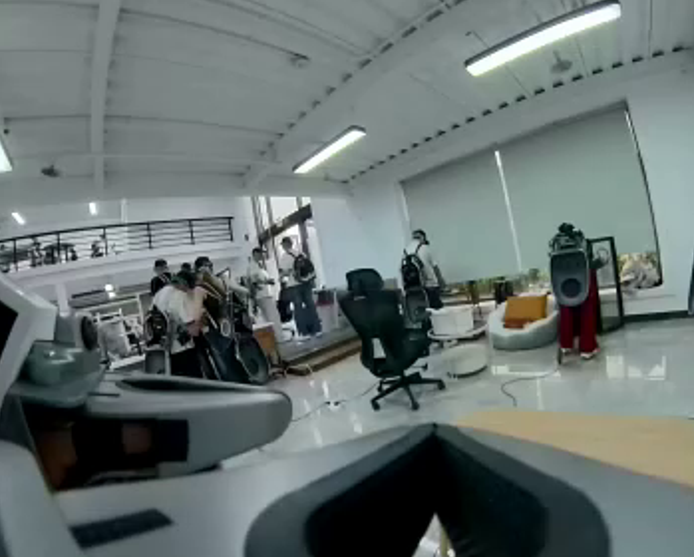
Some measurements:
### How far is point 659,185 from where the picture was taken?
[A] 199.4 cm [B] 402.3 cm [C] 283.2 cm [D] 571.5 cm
[A]

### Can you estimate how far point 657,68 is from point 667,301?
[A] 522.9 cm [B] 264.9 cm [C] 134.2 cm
[B]

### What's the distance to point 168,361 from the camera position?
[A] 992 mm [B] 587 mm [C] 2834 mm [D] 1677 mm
[C]

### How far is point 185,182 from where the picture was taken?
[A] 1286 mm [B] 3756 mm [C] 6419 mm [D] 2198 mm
[B]

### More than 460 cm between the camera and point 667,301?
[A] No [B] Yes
[A]

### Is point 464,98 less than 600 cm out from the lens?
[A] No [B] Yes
[B]

